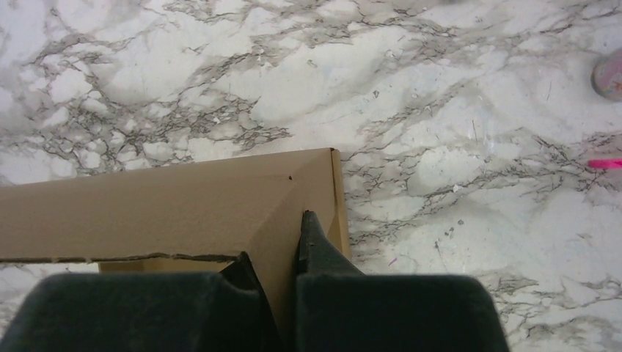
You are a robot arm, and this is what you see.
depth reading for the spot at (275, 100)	0.363 meters.
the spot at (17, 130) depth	0.408 meters.
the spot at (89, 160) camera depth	0.396 meters.
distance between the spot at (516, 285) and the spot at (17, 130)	0.628 meters.
